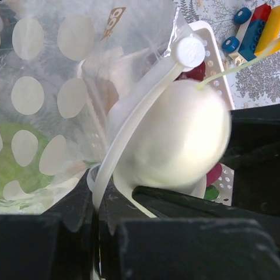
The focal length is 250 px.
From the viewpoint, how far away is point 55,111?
6.40 inches

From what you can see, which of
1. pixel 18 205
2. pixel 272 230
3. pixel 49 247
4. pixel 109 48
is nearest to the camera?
pixel 49 247

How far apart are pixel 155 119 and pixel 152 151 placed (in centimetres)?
1.6

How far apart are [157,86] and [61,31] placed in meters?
0.08

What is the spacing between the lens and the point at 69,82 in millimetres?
159

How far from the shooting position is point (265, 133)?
0.16m

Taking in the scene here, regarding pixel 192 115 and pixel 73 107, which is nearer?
pixel 192 115

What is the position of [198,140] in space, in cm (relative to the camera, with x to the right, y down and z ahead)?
(2.7, 0.0, 12.3)

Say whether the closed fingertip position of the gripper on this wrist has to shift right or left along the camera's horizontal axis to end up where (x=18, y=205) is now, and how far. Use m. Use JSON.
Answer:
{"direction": "left", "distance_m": 0.068}

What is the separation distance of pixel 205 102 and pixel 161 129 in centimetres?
2.4

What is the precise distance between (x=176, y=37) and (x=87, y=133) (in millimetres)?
74

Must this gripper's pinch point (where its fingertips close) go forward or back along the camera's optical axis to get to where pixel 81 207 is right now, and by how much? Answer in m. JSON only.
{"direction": "back", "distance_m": 0.062}

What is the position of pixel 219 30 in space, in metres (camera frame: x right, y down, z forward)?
(0.143, -0.201, 0.487)

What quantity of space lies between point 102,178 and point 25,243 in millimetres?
78

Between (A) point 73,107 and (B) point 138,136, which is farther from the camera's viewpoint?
(A) point 73,107

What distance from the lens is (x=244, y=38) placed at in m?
0.47

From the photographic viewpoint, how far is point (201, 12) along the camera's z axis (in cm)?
46.3

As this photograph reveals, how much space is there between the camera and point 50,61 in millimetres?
162

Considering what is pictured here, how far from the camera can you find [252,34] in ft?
1.52

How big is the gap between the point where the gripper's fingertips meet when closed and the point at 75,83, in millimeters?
60

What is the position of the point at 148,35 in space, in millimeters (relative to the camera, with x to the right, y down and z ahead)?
(4, -57, 139)

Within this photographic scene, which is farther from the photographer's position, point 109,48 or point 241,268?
point 109,48

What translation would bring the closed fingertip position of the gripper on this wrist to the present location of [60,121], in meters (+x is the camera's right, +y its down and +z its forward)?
(-0.027, -0.033, 0.015)

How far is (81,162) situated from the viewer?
157 millimetres

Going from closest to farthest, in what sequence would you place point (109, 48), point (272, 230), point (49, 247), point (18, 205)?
point (49, 247)
point (272, 230)
point (109, 48)
point (18, 205)

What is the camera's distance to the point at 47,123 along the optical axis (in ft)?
0.54

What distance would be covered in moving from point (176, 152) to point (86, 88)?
2.76 inches
